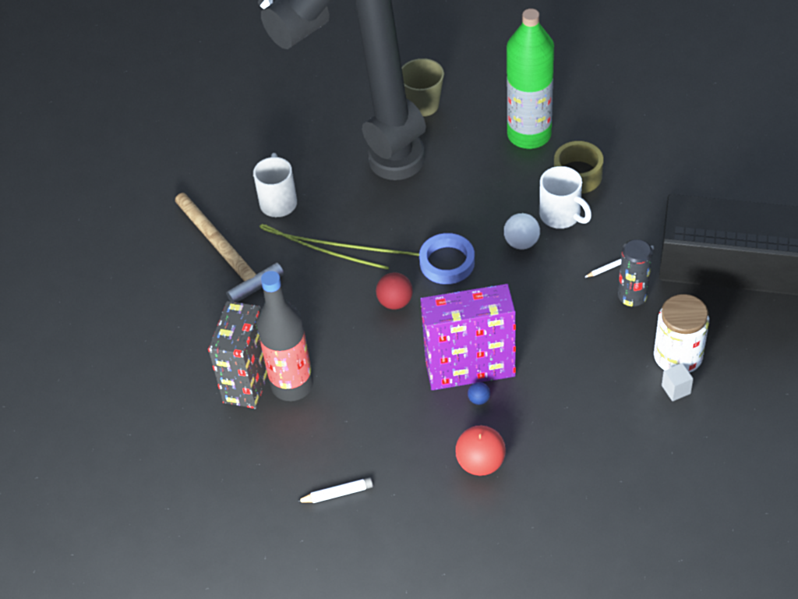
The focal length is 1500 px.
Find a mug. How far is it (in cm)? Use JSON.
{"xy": [562, 198], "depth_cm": 277.4}
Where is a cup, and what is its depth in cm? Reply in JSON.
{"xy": [423, 84], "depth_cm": 306.1}
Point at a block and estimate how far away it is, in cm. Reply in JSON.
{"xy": [677, 381], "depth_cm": 255.9}
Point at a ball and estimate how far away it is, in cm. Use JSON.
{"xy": [478, 393], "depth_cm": 258.2}
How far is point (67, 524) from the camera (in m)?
2.513
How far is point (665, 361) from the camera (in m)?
2.604
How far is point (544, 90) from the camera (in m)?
2.856
